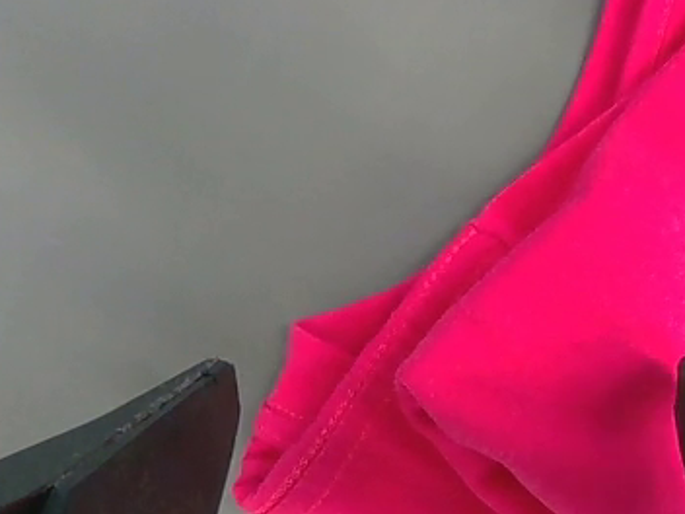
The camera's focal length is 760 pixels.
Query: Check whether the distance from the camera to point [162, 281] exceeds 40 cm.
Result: No.
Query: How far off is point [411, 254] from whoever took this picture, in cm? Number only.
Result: 19.1
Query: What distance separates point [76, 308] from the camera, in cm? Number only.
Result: 19.8
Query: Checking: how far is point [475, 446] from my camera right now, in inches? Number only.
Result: 6.0
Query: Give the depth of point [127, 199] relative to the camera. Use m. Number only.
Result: 0.198
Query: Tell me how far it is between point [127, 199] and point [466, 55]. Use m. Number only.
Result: 0.092
